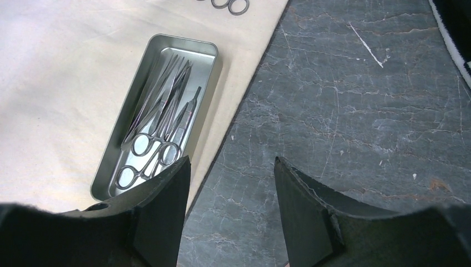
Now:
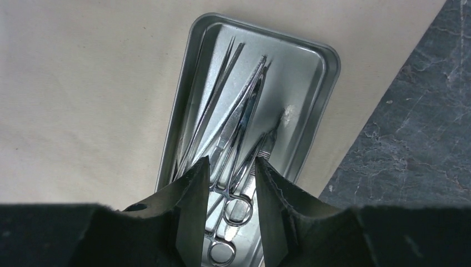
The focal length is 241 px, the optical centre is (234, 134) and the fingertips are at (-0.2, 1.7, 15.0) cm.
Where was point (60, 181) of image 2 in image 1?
[56, 139]
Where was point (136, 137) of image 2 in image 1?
[113, 109]
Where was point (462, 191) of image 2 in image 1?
[318, 134]
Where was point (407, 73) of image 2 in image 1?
[267, 66]
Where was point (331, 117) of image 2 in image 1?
[226, 89]
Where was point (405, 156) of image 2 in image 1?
[276, 112]
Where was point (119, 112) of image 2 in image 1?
[107, 94]
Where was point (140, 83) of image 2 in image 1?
[123, 78]
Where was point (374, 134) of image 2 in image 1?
[254, 100]
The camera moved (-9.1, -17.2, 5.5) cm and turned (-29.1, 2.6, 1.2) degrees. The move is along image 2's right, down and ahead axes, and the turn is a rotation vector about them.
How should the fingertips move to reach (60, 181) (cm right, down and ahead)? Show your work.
Same point in image 1: (56, 139)
Lens distortion: small
With the camera's turn undone = (56, 139) rotated by (29.1, -2.6, -1.2) degrees = (12, 9)
Disparity in y = 9 - 181 = -172 px
Pixels from centre = 9 - 134 = -125 px
Depth = (focal length * move down - pixels from centre * move ahead) / disparity = (241 * (-17.2) - (-125) * 5.5) / (-172) = (-4145.2 - (-687.5)) / (-172) = -3457.7 / (-172) = 20.1 cm
Right of the camera ≈ -14.7 cm
Down from the camera ≈ 3.9 cm
Offset = (right, down, depth) - fingertips = (-14.7, 3.9, 20.1) - (-0.2, 1.7, 15.0) = (-14.5, 2.2, 5.1) cm
Between the fingers? no
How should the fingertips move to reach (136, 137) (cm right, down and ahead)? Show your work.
Same point in image 1: (113, 109)
Lens distortion: small
With the camera's turn undone = (113, 109) rotated by (29.1, -2.6, -1.2) degrees = (69, -34)
Disparity in y = -34 - 137 = -171 px
Pixels from centre = -34 - 134 = -168 px
Depth = (focal length * move down - pixels from centre * move ahead) / disparity = (241 * (-17.2) - (-168) * 5.5) / (-171) = (-4145.2 - (-924)) / (-171) = -3221.2 / (-171) = 18.8 cm
Right of the camera = (x - centre x) * depth / focal length = (136 - 234) * 18.8 / 241 = -7.6 cm
Down from the camera = (y - centre y) * depth / focal length = (137 - 134) * 18.8 / 241 = 0.2 cm
Offset = (right, down, depth) - fingertips = (-7.6, 0.2, 18.8) - (-0.2, 1.7, 15.0) = (-7.4, -1.5, 3.8) cm
Between the fingers? no
